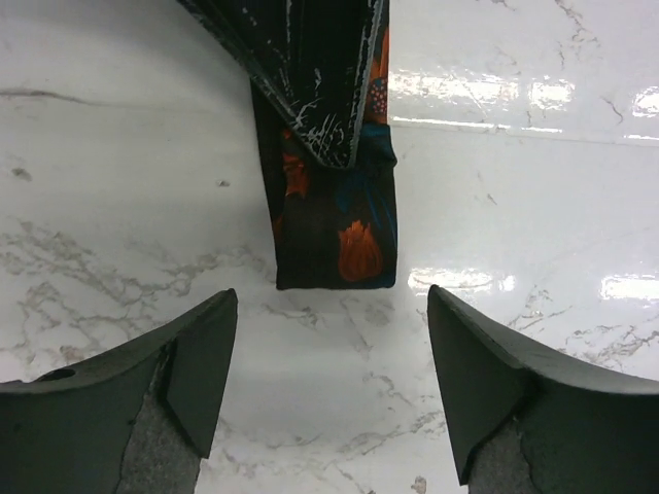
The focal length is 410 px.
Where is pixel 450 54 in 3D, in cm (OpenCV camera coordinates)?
(4.5, -7.6, 15.7)

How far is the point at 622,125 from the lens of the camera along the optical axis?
16.6 cm

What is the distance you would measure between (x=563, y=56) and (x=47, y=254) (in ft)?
0.736

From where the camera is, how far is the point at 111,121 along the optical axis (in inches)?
6.16

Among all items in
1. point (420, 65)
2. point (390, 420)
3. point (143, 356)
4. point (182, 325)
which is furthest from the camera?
point (390, 420)

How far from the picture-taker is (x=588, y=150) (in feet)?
0.549

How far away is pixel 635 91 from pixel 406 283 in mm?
122

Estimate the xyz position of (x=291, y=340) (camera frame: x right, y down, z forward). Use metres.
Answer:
(-0.019, 0.040, 0.178)

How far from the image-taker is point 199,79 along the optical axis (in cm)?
15.5

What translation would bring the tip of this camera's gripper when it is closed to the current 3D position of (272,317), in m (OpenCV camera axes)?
(-0.026, 0.011, 0.026)

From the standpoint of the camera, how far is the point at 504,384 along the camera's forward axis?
0.082 meters

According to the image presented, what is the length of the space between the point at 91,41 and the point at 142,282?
95mm

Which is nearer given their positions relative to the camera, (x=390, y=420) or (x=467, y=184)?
(x=467, y=184)

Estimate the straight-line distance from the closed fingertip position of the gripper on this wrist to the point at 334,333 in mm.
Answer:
35

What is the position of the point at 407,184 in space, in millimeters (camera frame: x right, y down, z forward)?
(29, -26, 167)

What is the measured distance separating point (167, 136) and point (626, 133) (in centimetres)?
18.8

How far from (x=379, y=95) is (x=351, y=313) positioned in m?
0.090

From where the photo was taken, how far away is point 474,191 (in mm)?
169

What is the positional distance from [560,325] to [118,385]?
18.0 cm

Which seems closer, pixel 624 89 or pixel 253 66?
pixel 253 66

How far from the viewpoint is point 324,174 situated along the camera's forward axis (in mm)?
142

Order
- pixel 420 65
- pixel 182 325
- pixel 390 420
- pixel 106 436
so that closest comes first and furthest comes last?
pixel 106 436 < pixel 182 325 < pixel 420 65 < pixel 390 420

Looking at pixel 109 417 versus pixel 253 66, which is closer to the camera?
pixel 109 417

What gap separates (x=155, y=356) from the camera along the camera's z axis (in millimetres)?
88

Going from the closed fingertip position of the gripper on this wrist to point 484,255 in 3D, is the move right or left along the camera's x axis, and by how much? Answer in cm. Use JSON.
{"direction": "right", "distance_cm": 6.6}

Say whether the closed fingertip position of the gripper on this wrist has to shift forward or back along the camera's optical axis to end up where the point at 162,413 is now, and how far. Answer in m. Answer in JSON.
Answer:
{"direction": "back", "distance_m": 0.063}

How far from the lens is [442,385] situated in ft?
0.421
